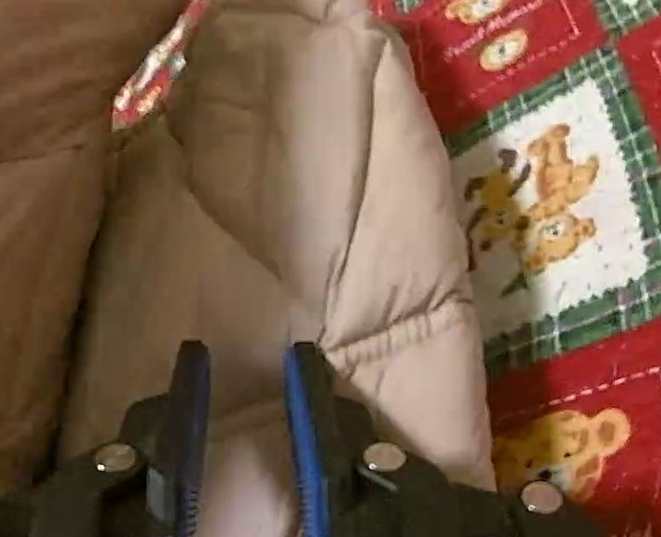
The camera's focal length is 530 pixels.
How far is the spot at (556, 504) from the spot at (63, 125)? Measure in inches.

My estimate is 5.5 in.

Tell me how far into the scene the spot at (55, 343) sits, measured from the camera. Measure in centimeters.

Roughly 13.3 cm.

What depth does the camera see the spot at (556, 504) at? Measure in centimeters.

Approximately 7.2 cm.

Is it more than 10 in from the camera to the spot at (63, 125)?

no

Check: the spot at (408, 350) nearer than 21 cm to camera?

yes

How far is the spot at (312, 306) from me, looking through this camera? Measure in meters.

About 0.130 m from the camera.

